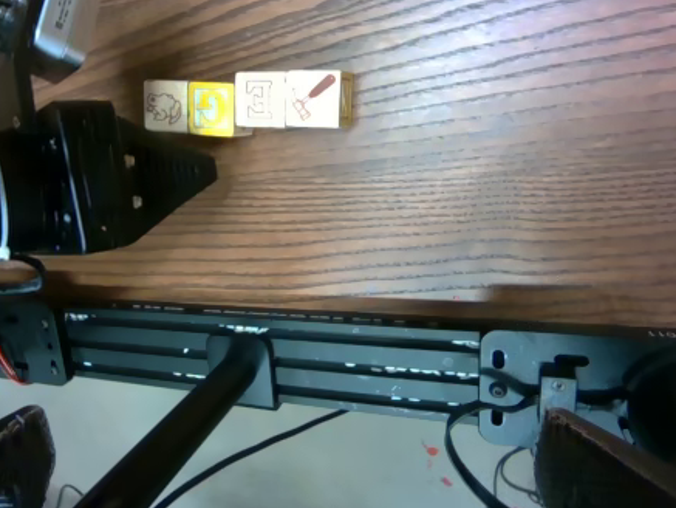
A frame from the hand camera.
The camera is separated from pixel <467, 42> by 27 cm.
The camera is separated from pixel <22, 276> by 40 cm.
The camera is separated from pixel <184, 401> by 27 cm.
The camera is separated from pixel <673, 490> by 7 cm.
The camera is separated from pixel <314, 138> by 31 cm.
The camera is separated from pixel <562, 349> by 27 cm.
